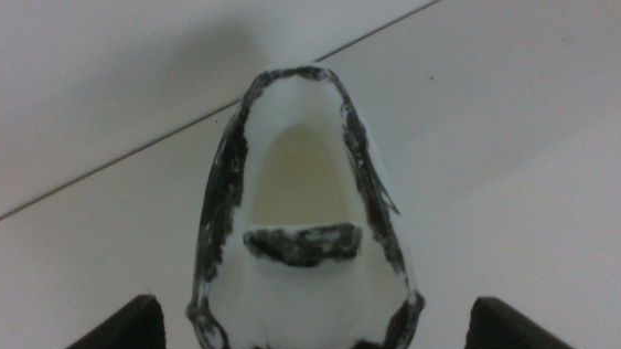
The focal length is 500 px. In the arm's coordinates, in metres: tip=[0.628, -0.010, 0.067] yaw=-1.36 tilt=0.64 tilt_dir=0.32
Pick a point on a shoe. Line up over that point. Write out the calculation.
Shoe: at (304, 239)
Spot straight below the gripper: (315, 330)
Gap right in the image: about -0.002 m
Gap up in the image: about 0.017 m
Image right, in the arm's axes = (cos(yaw), sin(yaw)) = (cos(-1.36), sin(-1.36)) = (0.209, -0.978)
Image up, in the arm's axes = (-sin(yaw), cos(yaw)) = (0.978, 0.209)
Move = gap right * image right + gap up * image up = -0.002 * (0.209, -0.978) + 0.017 * (0.978, 0.209) = (0.016, 0.006) m
Goal = tip + move = (0.628, -0.010) + (0.016, 0.006) = (0.644, -0.004) m
Distance to move = sqrt(0.016^2 + 0.006^2) = 0.017 m
Lined up before moving (within 0.02 m)? 0.017 < 0.02, so yes
